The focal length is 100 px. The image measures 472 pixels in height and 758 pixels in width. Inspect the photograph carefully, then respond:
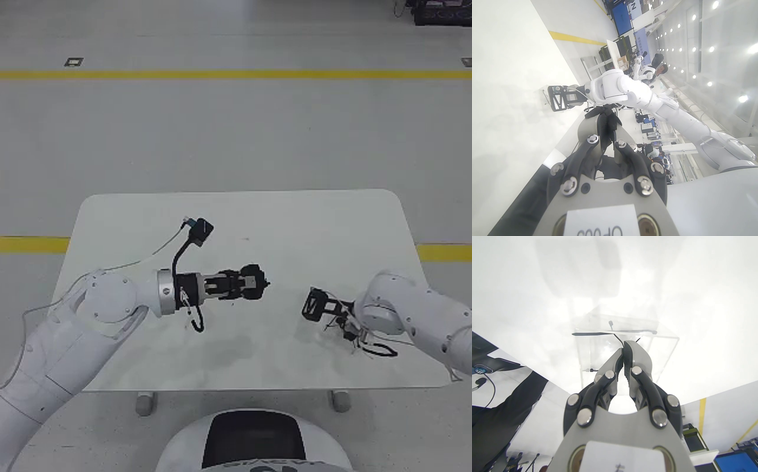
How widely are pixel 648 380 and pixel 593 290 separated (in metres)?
0.101

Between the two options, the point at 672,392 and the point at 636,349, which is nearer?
the point at 636,349

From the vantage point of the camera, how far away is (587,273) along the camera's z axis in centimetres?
9.3

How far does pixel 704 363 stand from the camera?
179mm

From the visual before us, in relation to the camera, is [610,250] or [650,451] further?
[610,250]

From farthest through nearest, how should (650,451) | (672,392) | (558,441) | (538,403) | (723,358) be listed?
1. (558,441)
2. (538,403)
3. (672,392)
4. (723,358)
5. (650,451)

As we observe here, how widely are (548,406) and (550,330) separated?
1.684 metres

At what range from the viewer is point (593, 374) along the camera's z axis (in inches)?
6.60

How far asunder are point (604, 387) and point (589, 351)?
77mm

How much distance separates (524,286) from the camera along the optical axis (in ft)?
0.311

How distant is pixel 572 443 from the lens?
0.050 metres

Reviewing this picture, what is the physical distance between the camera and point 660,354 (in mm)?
157

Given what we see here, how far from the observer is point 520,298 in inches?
3.93

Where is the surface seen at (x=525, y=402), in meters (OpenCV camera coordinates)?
(-0.560, 0.321, 0.572)

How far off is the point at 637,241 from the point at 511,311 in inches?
5.57

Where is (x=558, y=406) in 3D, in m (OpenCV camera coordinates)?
(-0.863, 0.794, 1.326)

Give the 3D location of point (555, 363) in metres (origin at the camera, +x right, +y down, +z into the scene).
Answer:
(-0.103, 0.026, 0.149)

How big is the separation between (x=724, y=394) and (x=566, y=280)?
2.361 metres

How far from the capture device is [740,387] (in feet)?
4.891

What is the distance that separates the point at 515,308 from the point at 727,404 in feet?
8.936

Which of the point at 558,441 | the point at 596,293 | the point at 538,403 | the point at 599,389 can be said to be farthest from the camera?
the point at 558,441

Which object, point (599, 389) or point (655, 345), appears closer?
point (599, 389)

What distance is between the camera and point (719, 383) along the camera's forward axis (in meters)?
0.218
